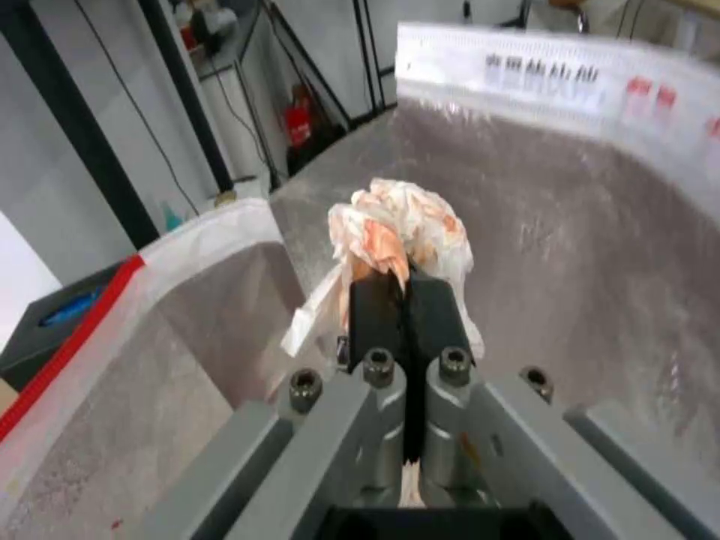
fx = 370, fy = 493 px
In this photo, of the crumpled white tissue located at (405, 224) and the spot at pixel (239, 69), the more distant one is the spot at pixel (239, 69).
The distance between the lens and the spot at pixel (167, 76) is 1147 mm.
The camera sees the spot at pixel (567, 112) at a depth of 170 mm.
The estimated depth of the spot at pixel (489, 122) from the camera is 193 mm.
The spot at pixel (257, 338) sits 269 mm from the camera.
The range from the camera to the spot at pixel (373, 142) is 234 mm.
